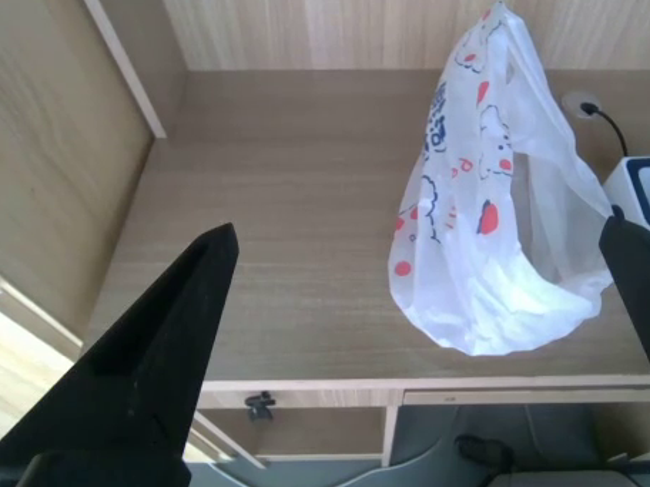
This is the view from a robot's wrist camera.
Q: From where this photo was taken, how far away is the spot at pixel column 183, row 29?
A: 67.2 cm.
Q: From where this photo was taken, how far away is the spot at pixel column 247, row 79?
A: 71.0 cm.
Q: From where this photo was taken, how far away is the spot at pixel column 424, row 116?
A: 64.6 cm.
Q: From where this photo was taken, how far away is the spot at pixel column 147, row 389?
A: 8.2 cm.
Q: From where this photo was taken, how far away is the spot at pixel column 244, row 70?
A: 71.9 cm.
